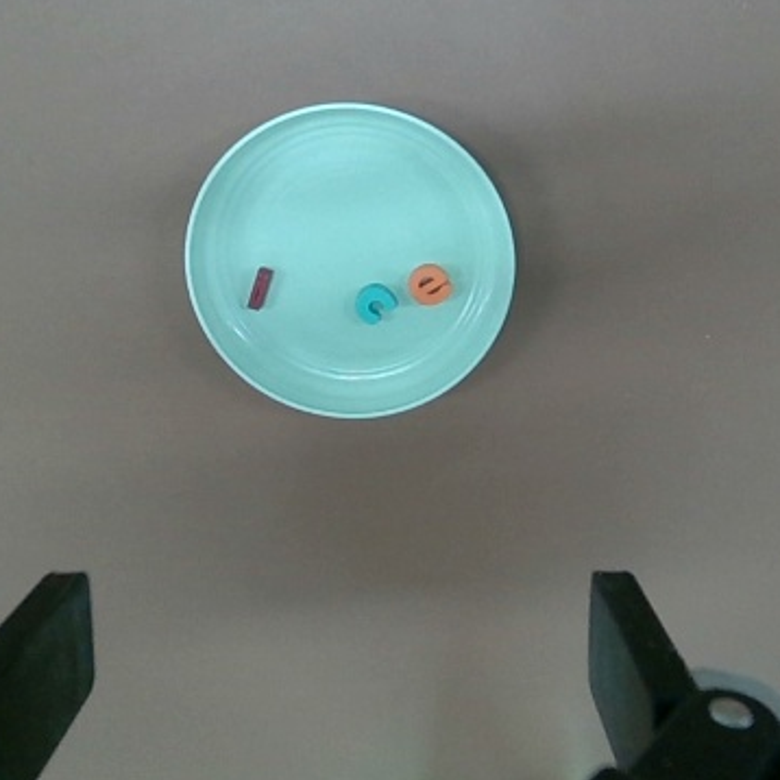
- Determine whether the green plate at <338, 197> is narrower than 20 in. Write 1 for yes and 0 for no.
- 1
